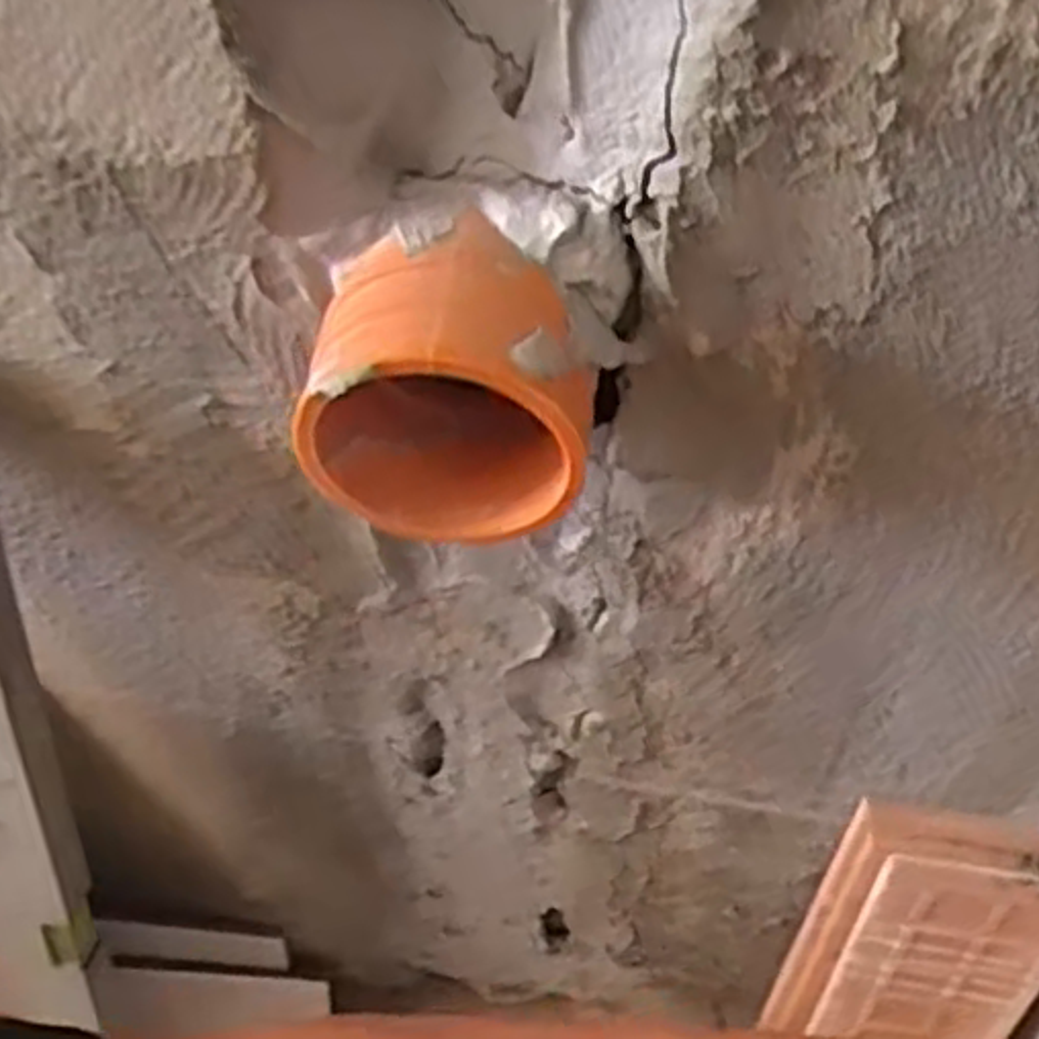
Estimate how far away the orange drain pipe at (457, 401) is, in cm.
29.4
